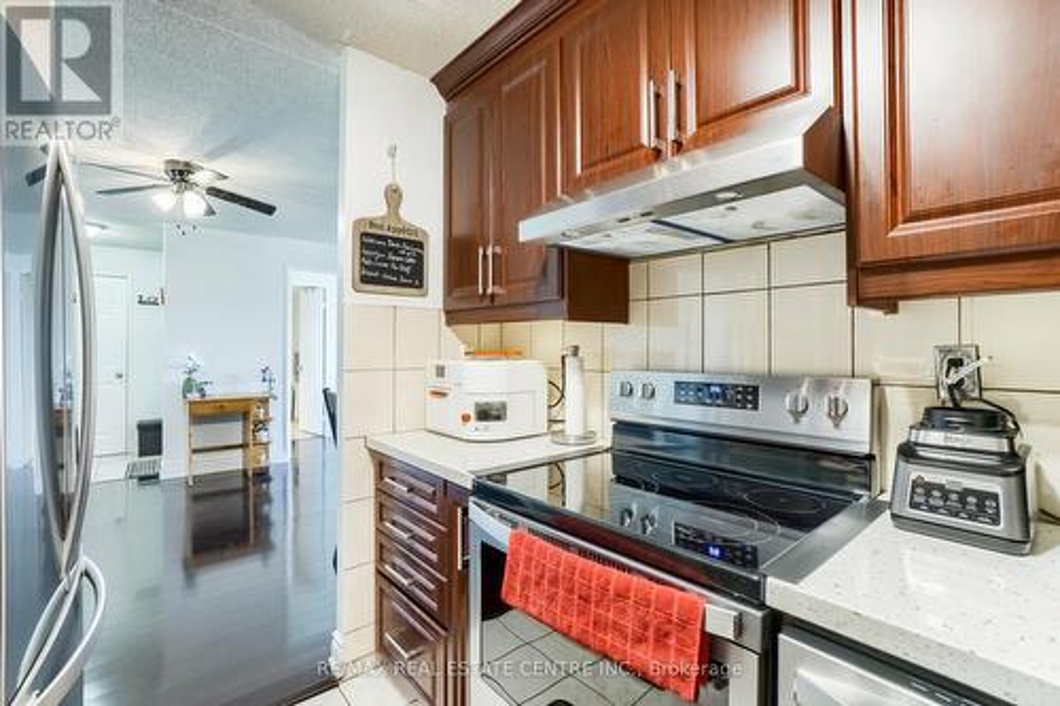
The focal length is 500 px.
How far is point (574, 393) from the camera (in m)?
1.646
